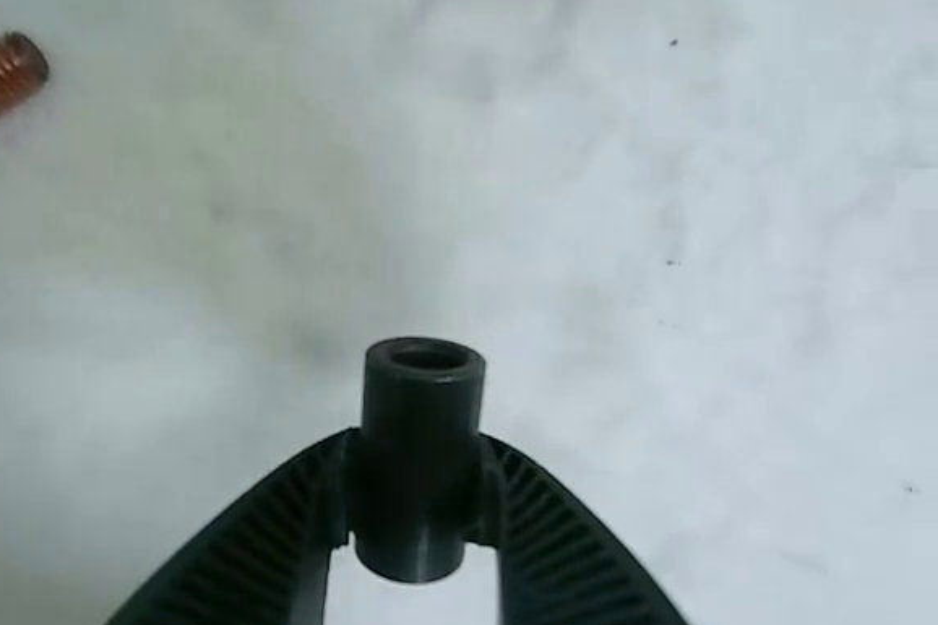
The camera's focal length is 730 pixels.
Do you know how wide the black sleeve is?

2.1 cm

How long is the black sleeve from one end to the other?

4.1 cm

